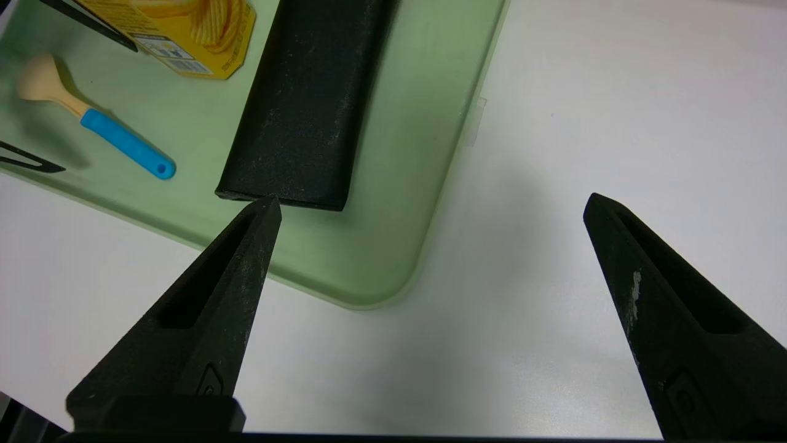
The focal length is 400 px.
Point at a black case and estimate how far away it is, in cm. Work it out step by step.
Pixel: (291, 157)
Opposite edges: (253, 85), (363, 113)
Size in the image = sqrt((363 - 253)**2 + (113 - 85)**2) = 114 px
Real size ~ 6.5 cm
Depth = focal length * real size / size in the image = 400 * 6.5 / 114 = 22.8 cm
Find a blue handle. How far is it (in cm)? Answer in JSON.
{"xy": [96, 122], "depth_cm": 27.3}
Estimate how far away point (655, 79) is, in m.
0.217
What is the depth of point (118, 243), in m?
0.274
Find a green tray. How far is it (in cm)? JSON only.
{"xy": [348, 254], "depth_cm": 23.5}
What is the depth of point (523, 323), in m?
0.210
